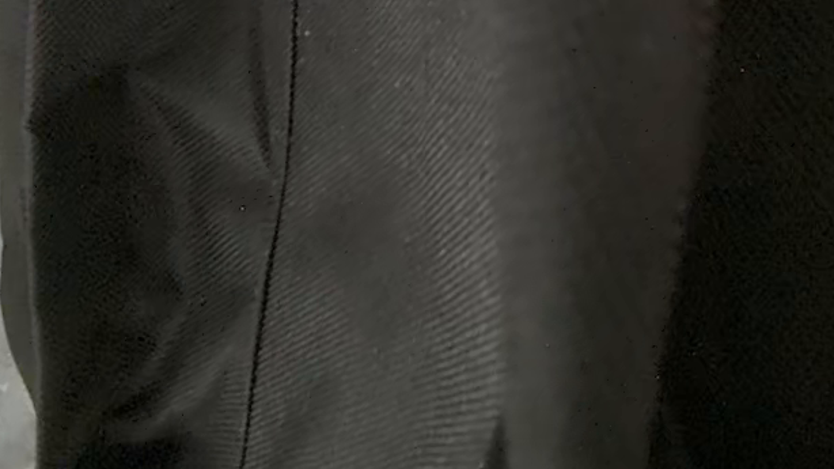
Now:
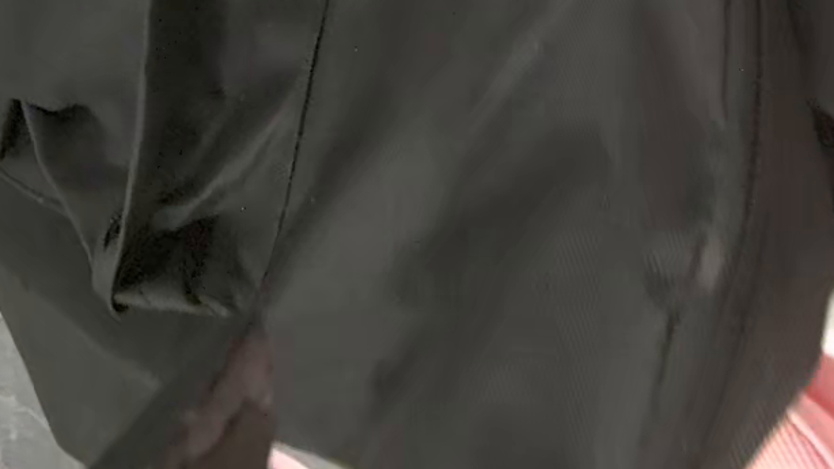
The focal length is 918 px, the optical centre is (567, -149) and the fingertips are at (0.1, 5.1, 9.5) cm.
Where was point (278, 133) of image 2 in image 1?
[231, 370]
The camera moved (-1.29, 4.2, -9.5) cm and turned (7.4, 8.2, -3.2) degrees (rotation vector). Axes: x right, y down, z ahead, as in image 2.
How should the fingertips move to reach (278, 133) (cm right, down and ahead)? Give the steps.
In image 1: (231, 370)
Lens distortion: small
Without the rotation = (231, 370) rotated by (-7.4, -8.2, 3.2) degrees = (-5, 559)
Disparity in y = 559 - 133 = 426 px
Pixels from centre = 559 - (-149) = 708 px
Depth = (focal length * move down - pixels from centre * move ahead) / disparity = (918 * 4.2 - 708 * (-9.5)) / 426 = (3855.6 - (-6726)) / 426 = 10581.6 / 426 = 24.8 cm
Right of the camera ≈ -7.9 cm
Down from the camera ≈ 7.2 cm
From the fingertips = (right, down, depth) - fingertips = (-7.9, 7.2, 24.8) - (0.1, 5.1, 9.5) = (-8.0, 2.1, 15.3) cm
Would closing now pinch that exact spot? no
